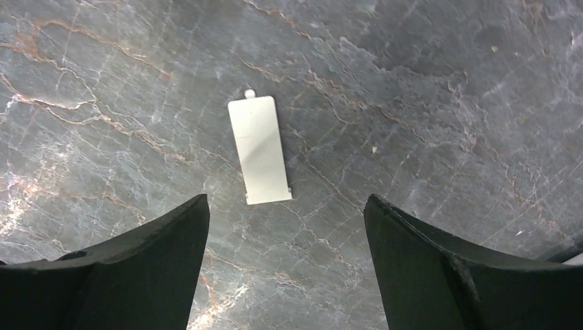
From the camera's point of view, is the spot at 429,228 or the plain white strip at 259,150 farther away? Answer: plain white strip at 259,150
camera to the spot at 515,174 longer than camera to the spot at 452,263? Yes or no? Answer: Yes
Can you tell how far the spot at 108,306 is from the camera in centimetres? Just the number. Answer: 6.7
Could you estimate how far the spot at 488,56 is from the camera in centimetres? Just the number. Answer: 14.8
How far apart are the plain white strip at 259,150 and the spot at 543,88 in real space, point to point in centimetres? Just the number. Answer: 15.4
